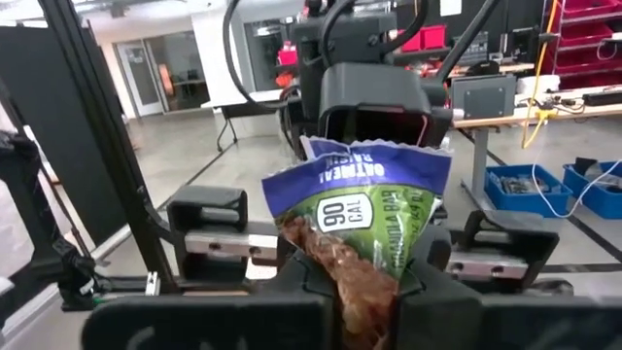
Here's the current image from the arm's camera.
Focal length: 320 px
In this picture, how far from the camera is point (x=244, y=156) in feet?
Roughly 13.6 feet.
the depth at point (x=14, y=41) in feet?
Roughly 6.6 feet.
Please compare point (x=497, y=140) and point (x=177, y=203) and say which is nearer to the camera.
Point (x=177, y=203).
